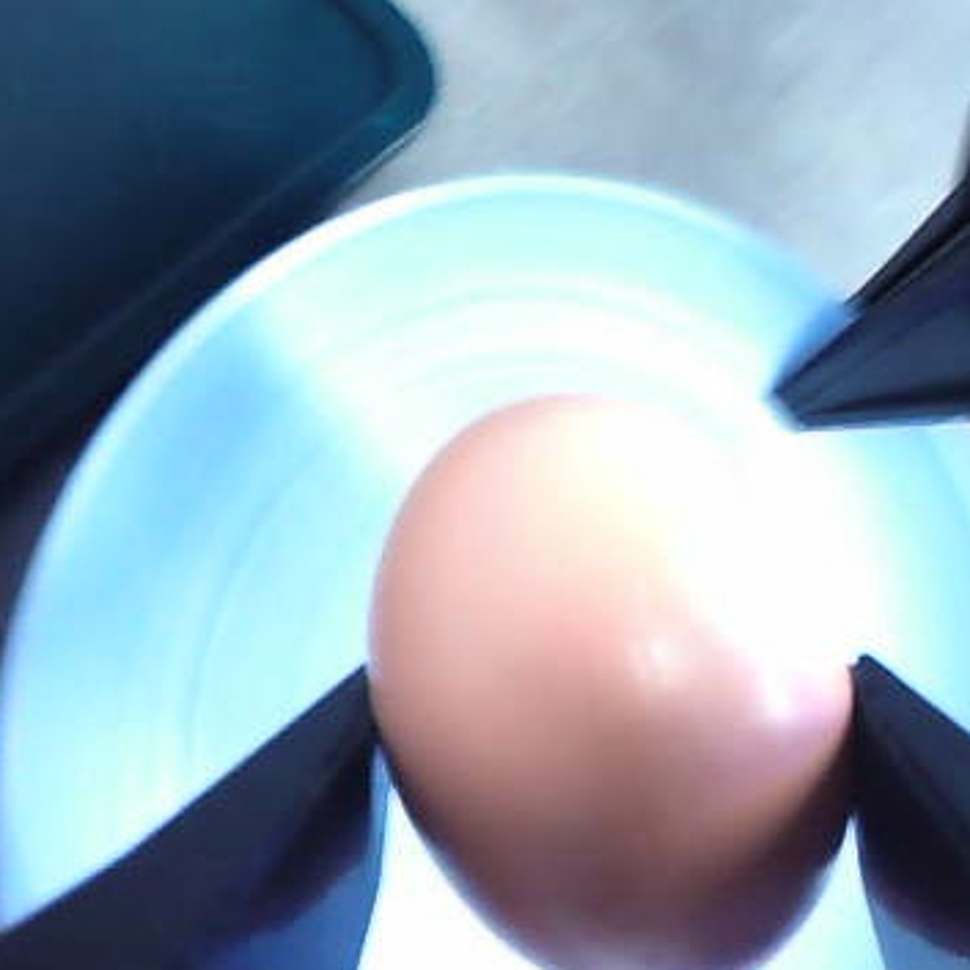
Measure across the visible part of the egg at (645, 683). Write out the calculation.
Real span ≈ 3.9 cm
Edges: (395, 782), (812, 618)
Apparent span = √((812 - 395)² + (782 - 618)²) = 448 px
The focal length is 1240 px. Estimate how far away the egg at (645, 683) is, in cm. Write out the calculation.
Depth = focal length × real span / apparent span = 1240 × 3.9 / 448 = 10.8 cm
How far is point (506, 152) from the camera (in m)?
0.350
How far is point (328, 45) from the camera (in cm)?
33.0
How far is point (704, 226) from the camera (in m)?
0.266
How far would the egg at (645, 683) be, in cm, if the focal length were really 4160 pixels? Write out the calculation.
Depth = focal length × real span / apparent span = 4160 × 3.9 / 448 = 36.2 cm
